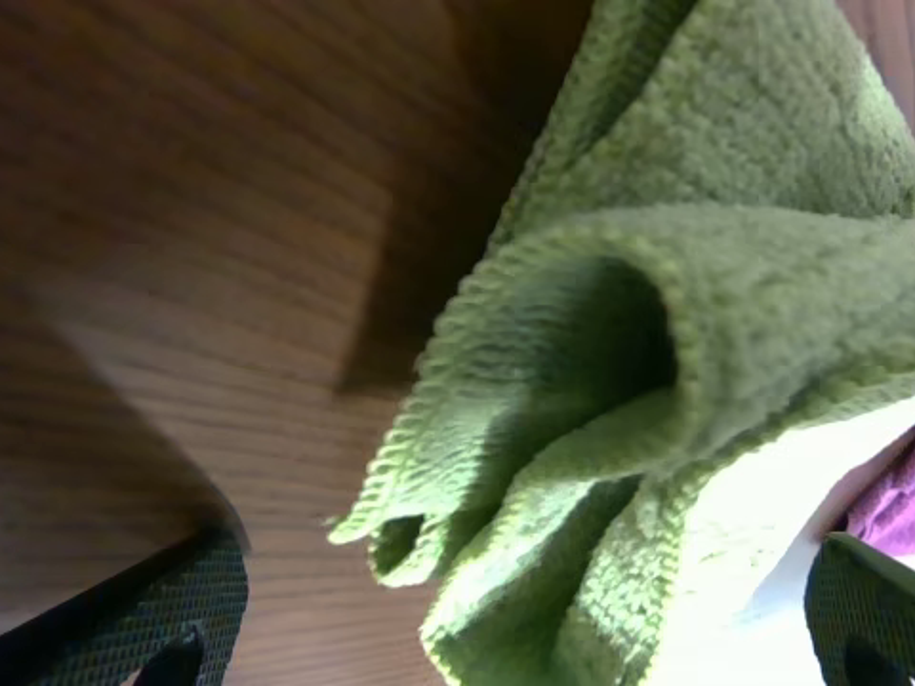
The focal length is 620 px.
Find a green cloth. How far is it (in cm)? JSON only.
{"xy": [729, 292], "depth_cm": 5.5}
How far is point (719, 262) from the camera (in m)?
0.06
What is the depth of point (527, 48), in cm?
8.2
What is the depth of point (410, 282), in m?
0.09
